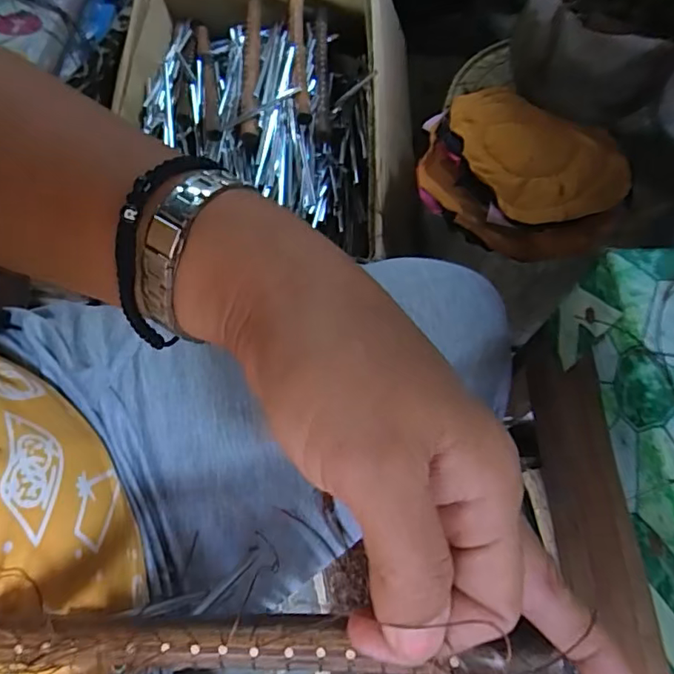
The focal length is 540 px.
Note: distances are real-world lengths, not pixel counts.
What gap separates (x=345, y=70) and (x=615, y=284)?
0.469 metres

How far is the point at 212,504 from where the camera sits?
31.3 cm

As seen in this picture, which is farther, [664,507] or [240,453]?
[240,453]

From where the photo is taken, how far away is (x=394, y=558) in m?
0.132

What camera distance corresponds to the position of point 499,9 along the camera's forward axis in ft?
3.345

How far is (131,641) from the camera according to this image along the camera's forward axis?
197mm

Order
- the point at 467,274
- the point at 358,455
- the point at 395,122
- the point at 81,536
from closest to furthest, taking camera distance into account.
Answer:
the point at 358,455, the point at 81,536, the point at 467,274, the point at 395,122

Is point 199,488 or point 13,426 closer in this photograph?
point 13,426

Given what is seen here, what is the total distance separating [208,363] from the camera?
1.080 feet

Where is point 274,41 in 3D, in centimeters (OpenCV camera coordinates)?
(-7.7, -36.4, 64.4)

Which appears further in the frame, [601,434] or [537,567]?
[601,434]

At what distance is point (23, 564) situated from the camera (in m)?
0.230

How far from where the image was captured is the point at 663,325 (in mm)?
271

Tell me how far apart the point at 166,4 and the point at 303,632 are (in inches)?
29.64

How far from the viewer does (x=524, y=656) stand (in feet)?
0.600

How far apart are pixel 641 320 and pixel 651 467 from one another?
0.228 ft

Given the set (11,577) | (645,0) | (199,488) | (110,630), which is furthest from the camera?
(645,0)

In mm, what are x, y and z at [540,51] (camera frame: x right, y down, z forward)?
(181, -256, 481)

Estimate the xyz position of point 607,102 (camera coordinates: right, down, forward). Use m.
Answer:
(0.248, -0.216, 0.498)

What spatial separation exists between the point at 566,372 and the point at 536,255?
16.3 centimetres

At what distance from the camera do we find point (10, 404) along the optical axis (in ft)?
0.895

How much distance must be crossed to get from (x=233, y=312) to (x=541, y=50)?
0.451 m

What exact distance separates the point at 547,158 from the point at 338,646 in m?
0.443
